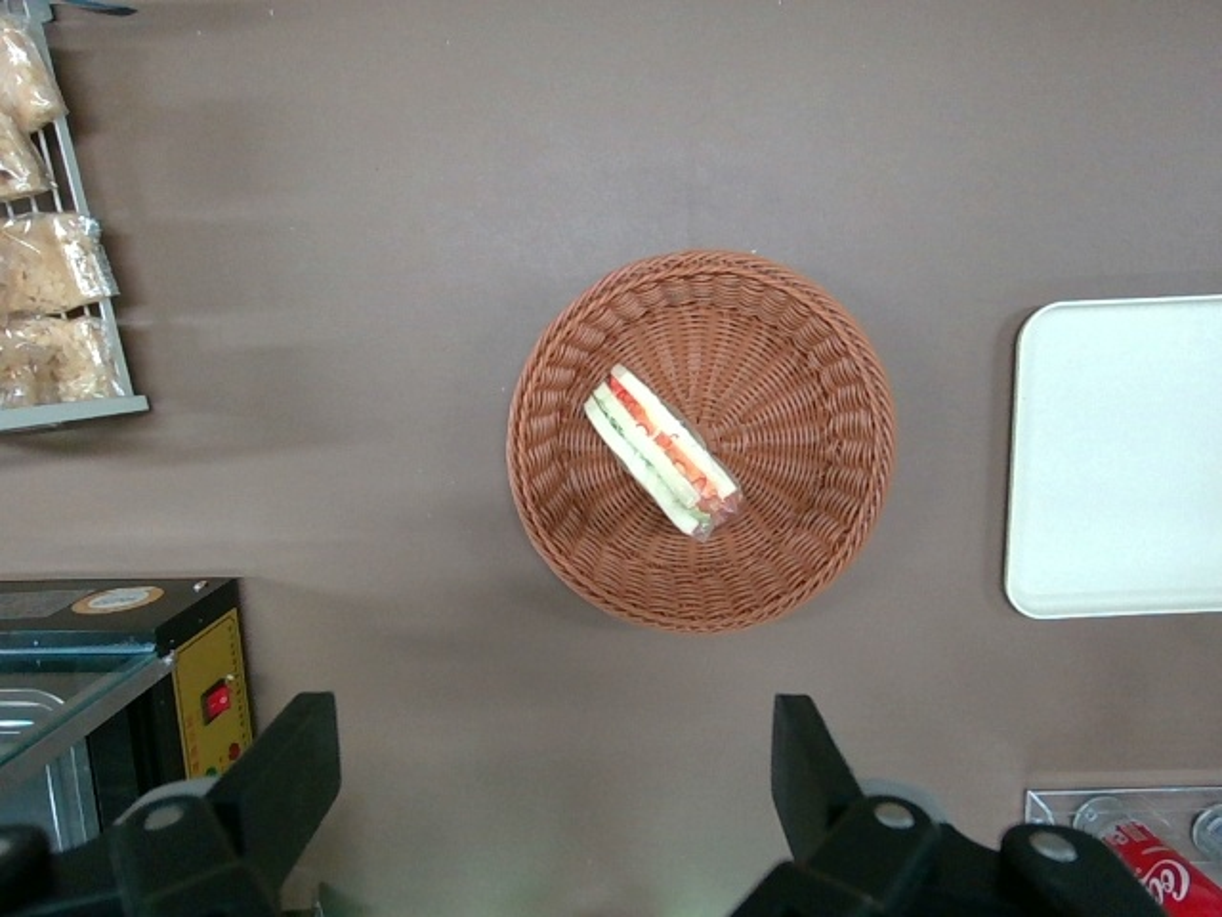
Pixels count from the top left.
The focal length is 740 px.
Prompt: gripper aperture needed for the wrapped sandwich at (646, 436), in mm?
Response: 51 mm

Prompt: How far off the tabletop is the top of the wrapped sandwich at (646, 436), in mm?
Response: 128 mm

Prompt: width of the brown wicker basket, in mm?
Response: 289 mm

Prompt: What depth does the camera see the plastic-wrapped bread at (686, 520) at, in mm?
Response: 497 mm

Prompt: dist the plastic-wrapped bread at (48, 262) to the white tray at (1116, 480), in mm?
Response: 866 mm

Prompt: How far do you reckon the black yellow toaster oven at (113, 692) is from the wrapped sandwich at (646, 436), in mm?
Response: 389 mm

